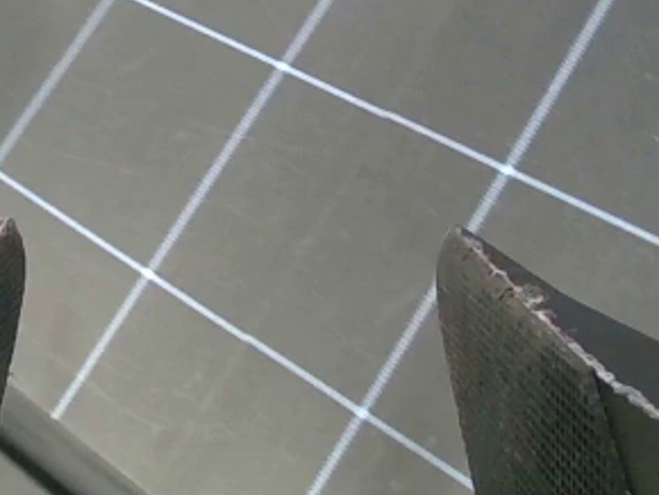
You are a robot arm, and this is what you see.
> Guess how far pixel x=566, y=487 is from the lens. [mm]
About 99 millimeters
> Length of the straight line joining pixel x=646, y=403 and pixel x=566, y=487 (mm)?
About 19 millimeters
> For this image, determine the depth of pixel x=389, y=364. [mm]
About 343 millimeters
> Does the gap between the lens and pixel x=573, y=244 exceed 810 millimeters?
No
